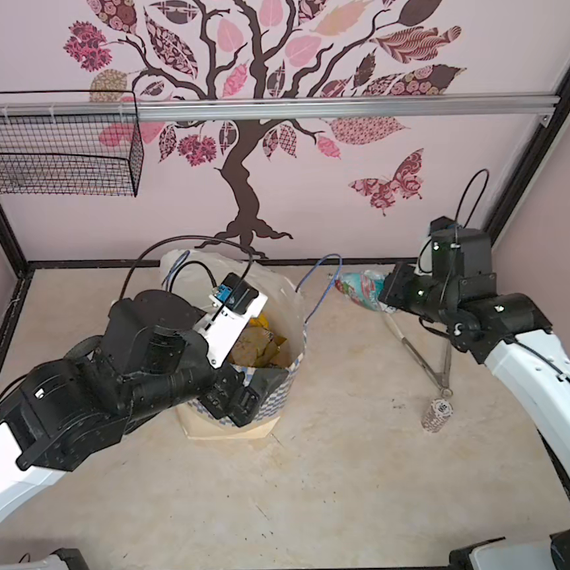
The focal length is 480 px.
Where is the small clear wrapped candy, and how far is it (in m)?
(440, 409), 0.902 m
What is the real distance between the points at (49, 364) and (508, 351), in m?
0.461
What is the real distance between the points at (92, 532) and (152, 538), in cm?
11.0
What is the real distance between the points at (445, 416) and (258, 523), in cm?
39.8
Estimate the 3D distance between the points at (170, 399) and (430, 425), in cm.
65.8
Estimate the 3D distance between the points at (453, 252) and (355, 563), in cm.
54.5
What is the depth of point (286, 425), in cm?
97.1
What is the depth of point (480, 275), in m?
0.575
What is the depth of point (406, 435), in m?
0.946
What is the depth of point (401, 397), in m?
0.994
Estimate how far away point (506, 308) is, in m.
0.539
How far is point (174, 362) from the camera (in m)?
0.424
